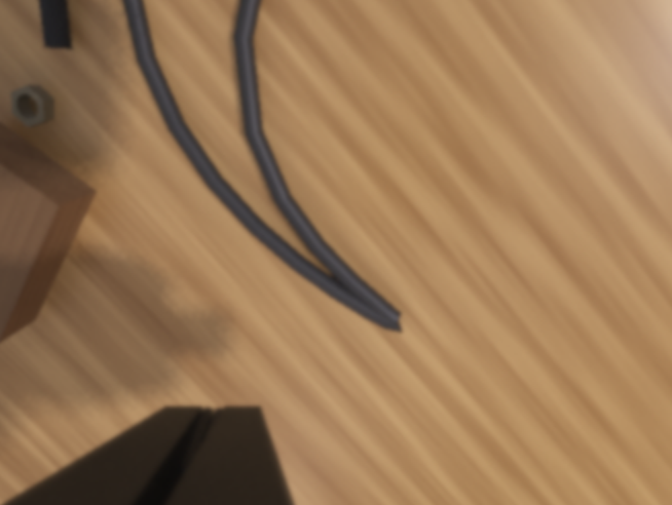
**Question:** Range to the nut near 24,108, in cm?
**Answer:** ~15.4 centimetres

**Question:** Checking: how far is point 618,431 from my camera right now, in cm?
**Answer:** ~15.4 centimetres

**Question:** Given 6.6 centimetres, is point 205,227 nearer the camera than that? Write 1 for yes and 0 for no.
**Answer:** 0

**Question:** is point 28,221 closer than 10 centimetres to the camera
Write 1 for yes and 0 for no.
**Answer:** 0

**Question:** Depth check: is point 511,24 in front of point 82,188 from the camera's point of view? Write 1 for yes and 0 for no.
**Answer:** 1

**Question:** Say the depth of point 131,110. Use cm.
**Answer:** ~15.1 centimetres

**Question:** Point 443,53 is how far from the camera, in cm?
**Answer:** ~13.1 centimetres

